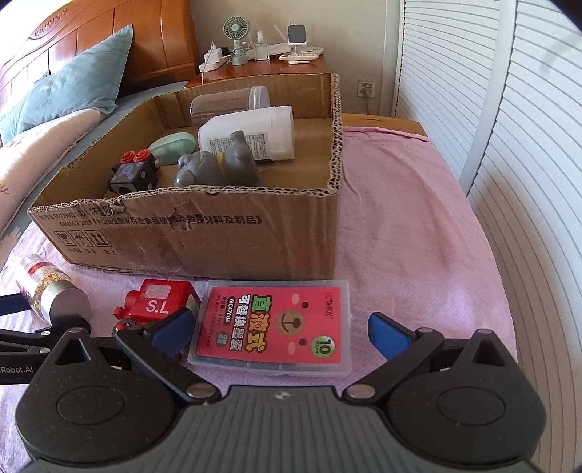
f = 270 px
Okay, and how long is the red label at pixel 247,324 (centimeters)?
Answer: 6.9 centimeters
